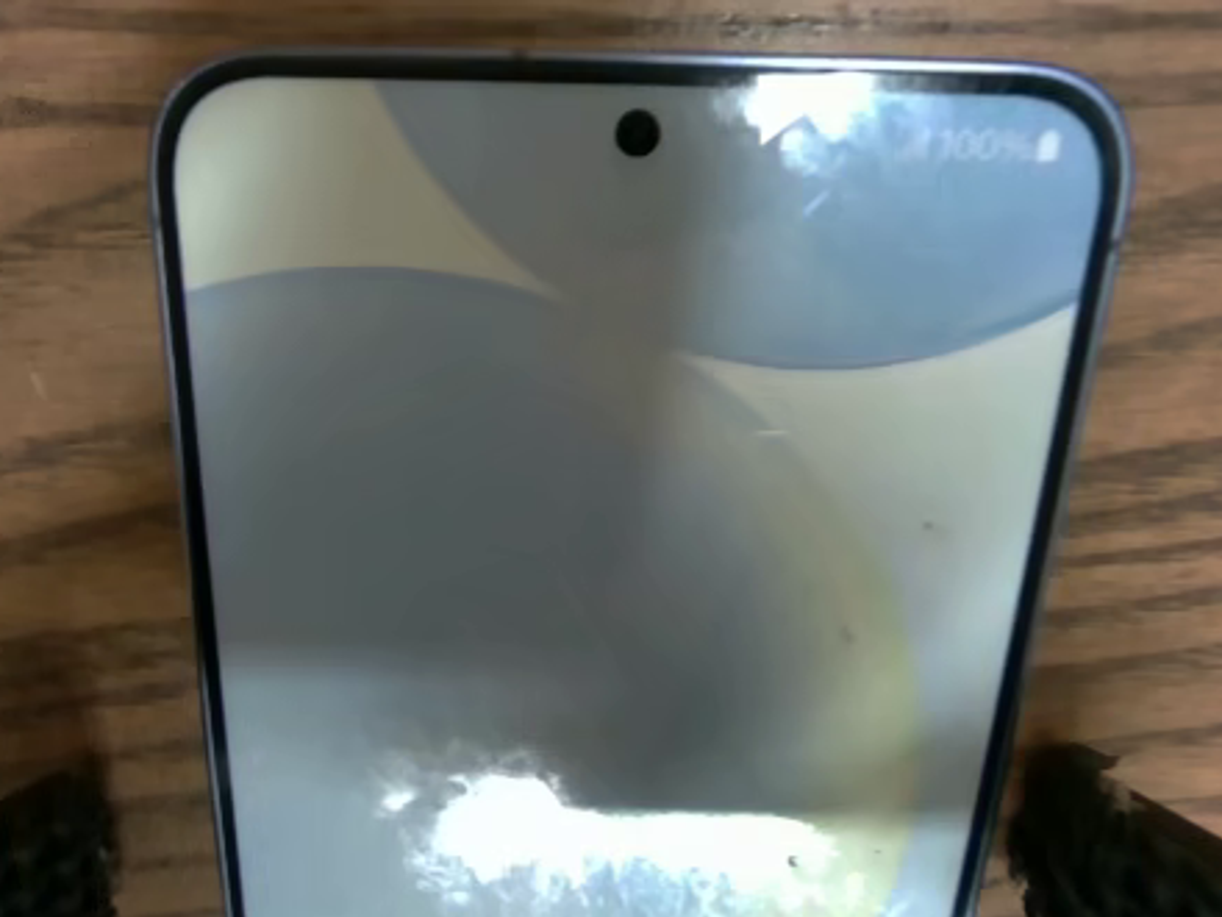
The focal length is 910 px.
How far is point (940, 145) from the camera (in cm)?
6.8
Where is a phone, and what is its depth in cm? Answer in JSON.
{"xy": [631, 320], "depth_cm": 7.3}
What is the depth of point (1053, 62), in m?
0.074
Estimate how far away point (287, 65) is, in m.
0.069
